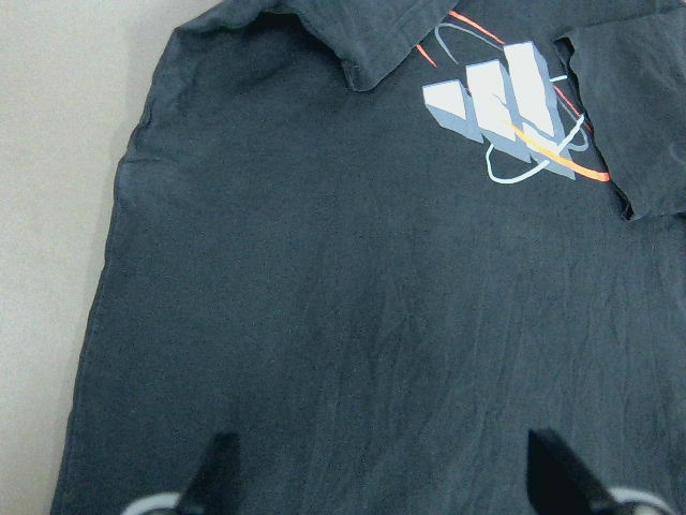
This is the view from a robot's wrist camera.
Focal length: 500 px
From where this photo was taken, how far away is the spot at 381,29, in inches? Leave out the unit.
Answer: 12.0
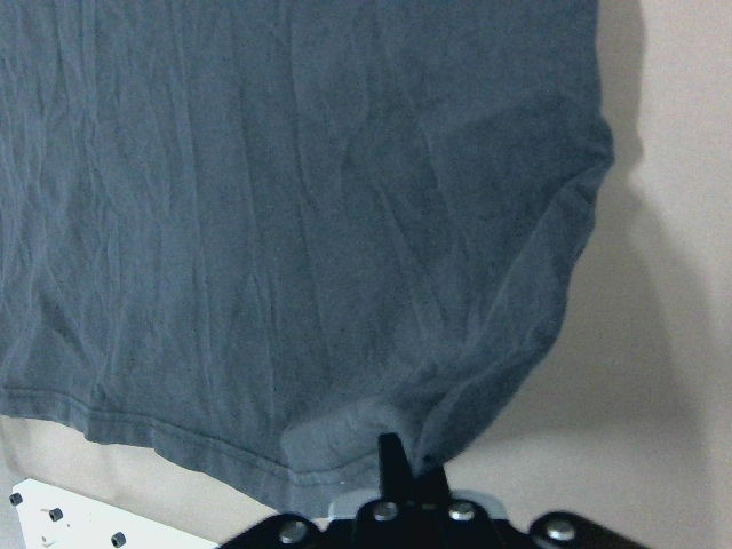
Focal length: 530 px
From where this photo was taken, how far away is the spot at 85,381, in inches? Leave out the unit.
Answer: 14.4
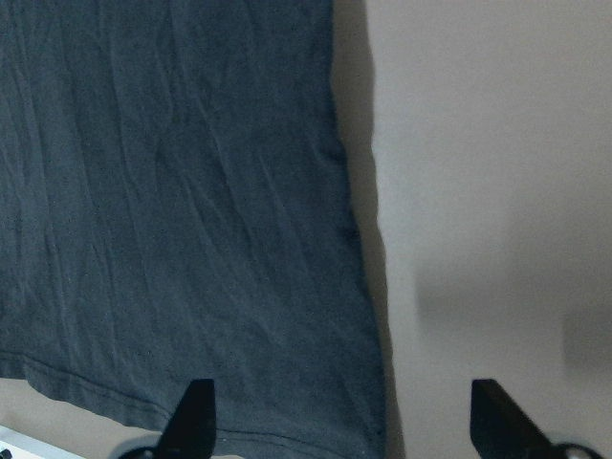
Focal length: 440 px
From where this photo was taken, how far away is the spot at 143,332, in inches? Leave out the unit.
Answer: 10.6
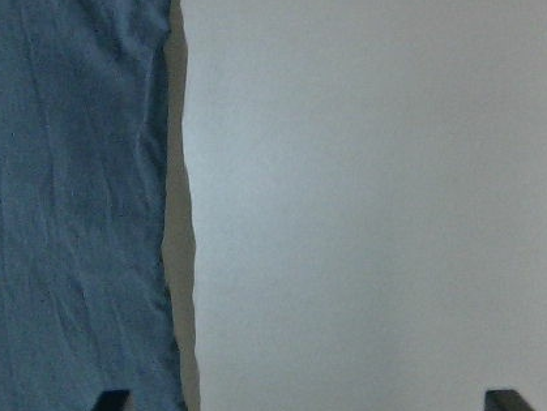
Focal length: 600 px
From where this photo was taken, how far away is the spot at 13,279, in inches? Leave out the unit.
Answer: 14.7
